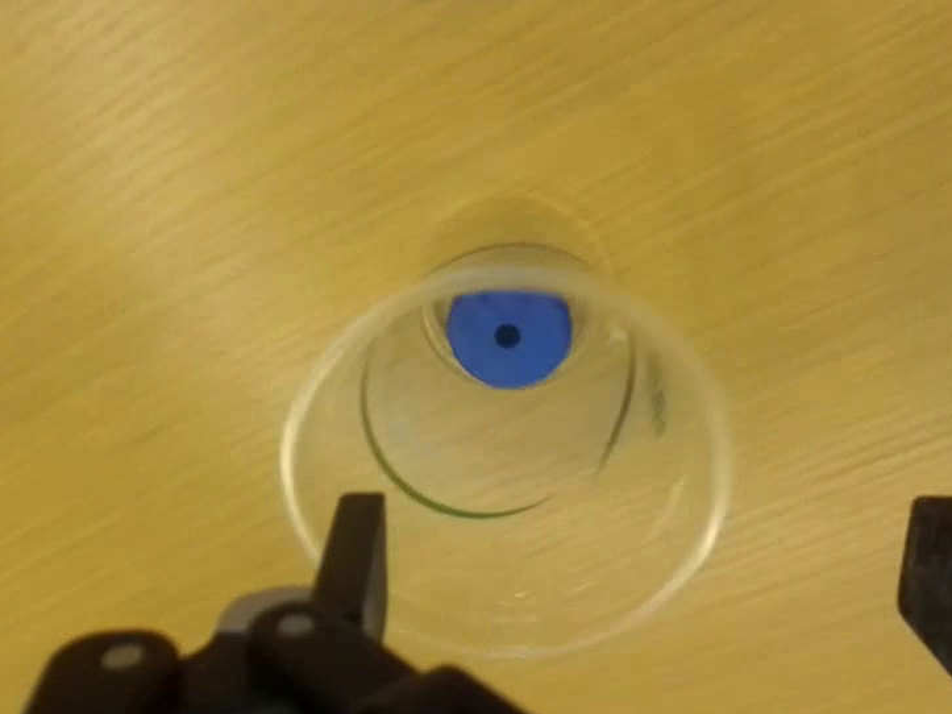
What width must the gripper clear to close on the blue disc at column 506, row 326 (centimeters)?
3.7 centimeters
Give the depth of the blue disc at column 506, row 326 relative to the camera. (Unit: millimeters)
292 millimeters
